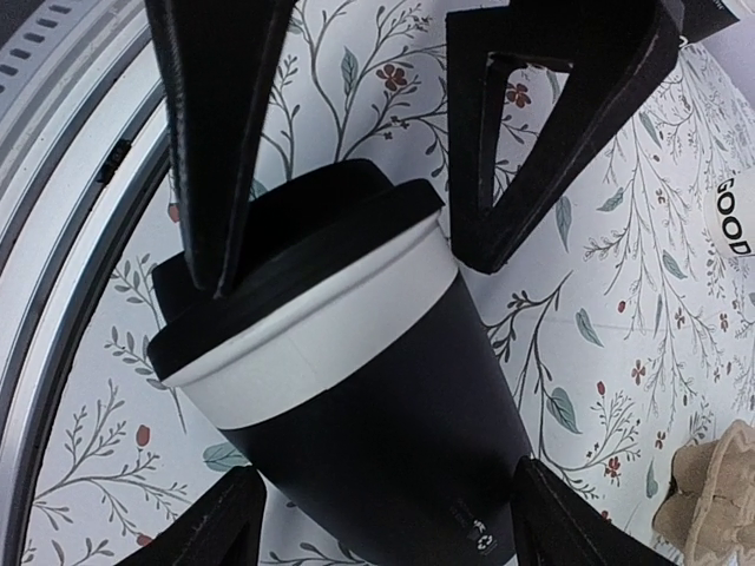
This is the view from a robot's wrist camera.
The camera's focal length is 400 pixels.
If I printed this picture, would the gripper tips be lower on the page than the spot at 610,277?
yes
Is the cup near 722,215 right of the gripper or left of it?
right
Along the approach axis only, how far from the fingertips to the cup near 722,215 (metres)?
0.17
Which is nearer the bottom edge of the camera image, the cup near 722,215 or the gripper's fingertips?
the gripper's fingertips
